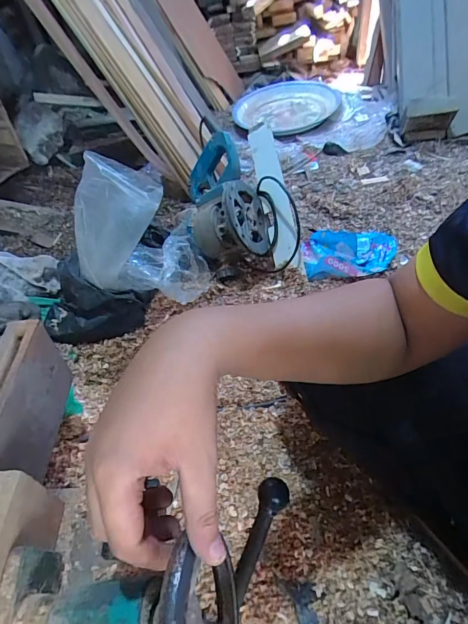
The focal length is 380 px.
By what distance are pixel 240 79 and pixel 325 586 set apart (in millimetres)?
1811

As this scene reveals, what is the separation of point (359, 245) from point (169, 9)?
0.934 metres

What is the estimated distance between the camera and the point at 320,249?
844mm

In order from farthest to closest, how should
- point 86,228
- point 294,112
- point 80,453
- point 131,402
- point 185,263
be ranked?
1. point 294,112
2. point 185,263
3. point 86,228
4. point 80,453
5. point 131,402

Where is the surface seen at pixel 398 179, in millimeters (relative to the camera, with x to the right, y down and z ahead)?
(465, -375, 1085)

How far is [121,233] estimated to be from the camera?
0.639 metres

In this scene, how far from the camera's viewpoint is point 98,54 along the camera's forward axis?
32.53 inches

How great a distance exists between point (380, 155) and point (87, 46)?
0.856m

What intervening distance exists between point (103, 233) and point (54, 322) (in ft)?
0.640

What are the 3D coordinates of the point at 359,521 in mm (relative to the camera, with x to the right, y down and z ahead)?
(161, 268, 491)

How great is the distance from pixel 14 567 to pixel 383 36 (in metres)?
1.957

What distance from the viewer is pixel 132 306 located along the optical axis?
69.2cm

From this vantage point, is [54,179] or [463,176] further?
[54,179]

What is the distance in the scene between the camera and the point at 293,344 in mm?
298

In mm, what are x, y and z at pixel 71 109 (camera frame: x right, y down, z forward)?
(-573, -715, 1349)

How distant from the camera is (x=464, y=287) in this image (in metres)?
0.294

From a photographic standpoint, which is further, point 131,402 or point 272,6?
point 272,6

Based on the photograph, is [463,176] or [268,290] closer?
[268,290]

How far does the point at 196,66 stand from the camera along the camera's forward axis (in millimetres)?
1324

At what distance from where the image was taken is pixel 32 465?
1.158 feet

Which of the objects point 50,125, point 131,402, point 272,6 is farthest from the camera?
point 272,6

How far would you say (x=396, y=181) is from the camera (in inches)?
42.11

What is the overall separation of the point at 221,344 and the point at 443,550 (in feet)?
1.404
